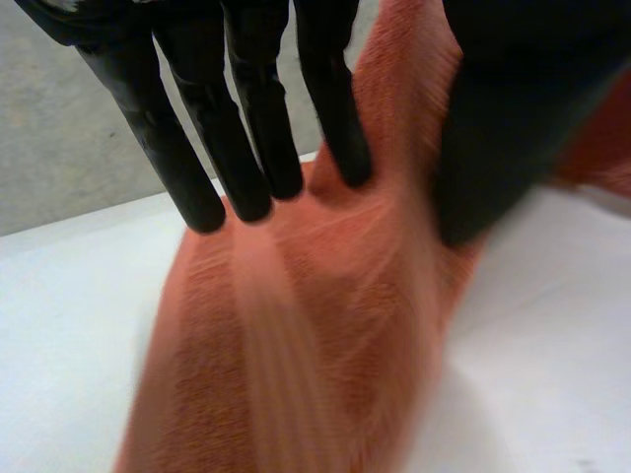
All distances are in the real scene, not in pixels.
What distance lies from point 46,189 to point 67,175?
3.4cm

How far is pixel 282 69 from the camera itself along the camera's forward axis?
2.047ft

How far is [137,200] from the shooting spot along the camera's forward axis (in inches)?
22.89

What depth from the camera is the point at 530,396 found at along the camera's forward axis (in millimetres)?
199

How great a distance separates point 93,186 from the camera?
0.568m

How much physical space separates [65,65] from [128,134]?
11.2cm

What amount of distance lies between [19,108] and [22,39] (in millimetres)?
86

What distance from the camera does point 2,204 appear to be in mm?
533

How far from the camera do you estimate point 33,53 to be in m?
0.500

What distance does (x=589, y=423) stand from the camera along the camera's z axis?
0.184 m

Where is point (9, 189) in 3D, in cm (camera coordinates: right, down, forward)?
(-42.5, -7.0, 53.1)

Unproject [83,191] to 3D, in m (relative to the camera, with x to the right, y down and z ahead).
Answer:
(-0.343, -0.071, 0.565)

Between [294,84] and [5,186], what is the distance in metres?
0.446

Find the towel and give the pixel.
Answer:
(296, 336)

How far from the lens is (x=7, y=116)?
508 mm
